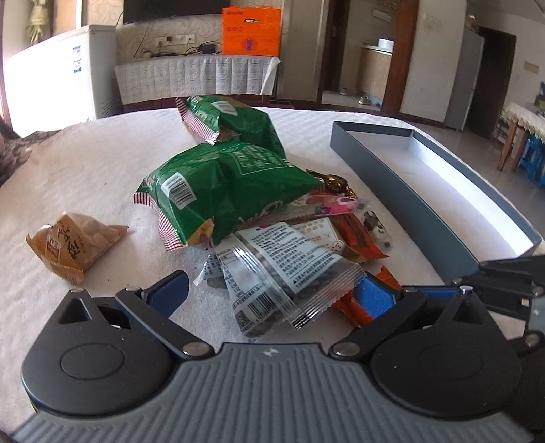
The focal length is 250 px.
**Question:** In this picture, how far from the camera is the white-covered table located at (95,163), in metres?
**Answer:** It's roughly 0.314 metres from the lens.

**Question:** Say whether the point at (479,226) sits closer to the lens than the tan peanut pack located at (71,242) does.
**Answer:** No

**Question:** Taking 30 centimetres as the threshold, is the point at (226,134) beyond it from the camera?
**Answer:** No

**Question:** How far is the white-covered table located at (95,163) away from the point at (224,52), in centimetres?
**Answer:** About 174.0 centimetres apart.

